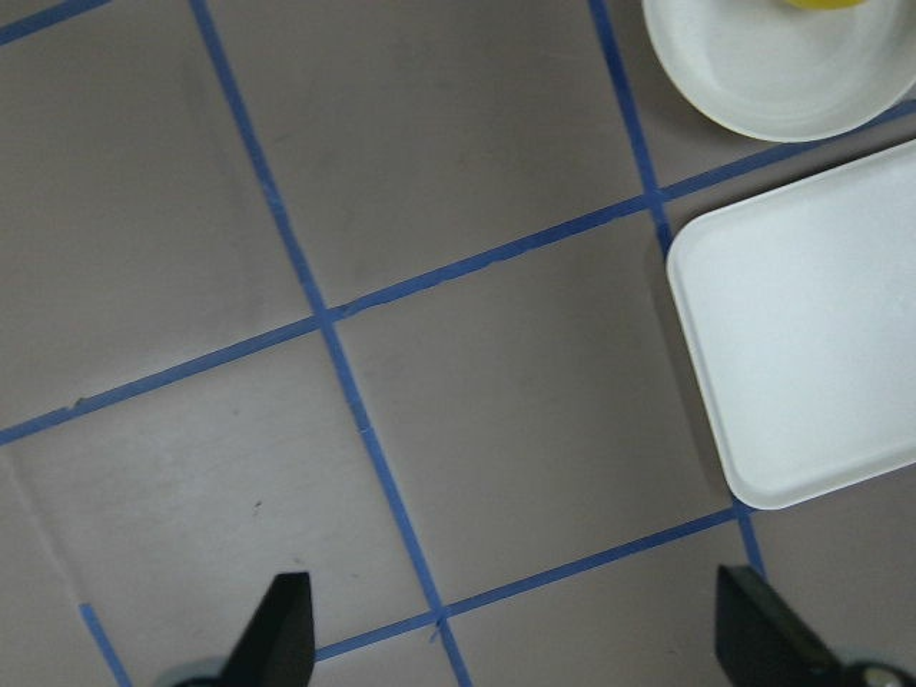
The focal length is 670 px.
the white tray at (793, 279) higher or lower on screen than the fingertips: Higher
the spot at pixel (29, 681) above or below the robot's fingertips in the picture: Below
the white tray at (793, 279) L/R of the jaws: Right
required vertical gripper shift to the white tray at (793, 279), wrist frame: 6.8 centimeters up
